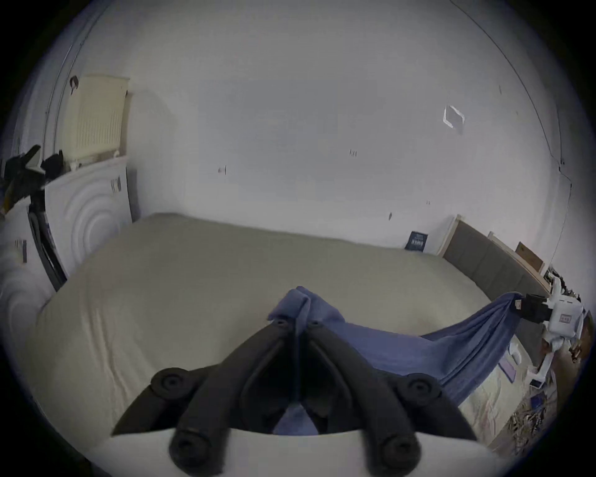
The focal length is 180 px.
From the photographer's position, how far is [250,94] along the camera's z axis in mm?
638

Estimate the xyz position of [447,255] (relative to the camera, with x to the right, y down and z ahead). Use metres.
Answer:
(1.096, 0.117, 0.992)

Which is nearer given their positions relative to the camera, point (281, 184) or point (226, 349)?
point (226, 349)

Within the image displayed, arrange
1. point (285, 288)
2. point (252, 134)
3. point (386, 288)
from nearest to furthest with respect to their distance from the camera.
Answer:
point (285, 288) → point (386, 288) → point (252, 134)

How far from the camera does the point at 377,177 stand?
85.3 cm

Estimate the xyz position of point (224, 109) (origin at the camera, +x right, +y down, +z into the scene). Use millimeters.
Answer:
(-360, -637, 662)

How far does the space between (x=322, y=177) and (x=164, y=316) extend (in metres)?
0.86

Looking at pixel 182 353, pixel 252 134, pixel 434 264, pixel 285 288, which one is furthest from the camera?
pixel 434 264

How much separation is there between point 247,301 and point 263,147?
0.69 metres

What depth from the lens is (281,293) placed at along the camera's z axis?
523 mm

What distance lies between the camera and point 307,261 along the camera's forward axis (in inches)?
28.24

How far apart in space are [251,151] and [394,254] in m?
0.96

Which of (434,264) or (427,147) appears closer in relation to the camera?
(427,147)

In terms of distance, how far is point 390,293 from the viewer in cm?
60.8

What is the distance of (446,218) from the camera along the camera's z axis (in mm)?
972

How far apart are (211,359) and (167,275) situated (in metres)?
0.32

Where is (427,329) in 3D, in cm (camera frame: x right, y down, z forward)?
(44.8, 31.2, 45.2)

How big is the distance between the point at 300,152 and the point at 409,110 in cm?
68.0

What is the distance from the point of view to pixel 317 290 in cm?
56.4

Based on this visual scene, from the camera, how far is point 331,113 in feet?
2.30

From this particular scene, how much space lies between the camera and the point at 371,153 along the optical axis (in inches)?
31.29

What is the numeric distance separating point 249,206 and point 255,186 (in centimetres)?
11.1

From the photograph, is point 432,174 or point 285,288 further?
point 432,174
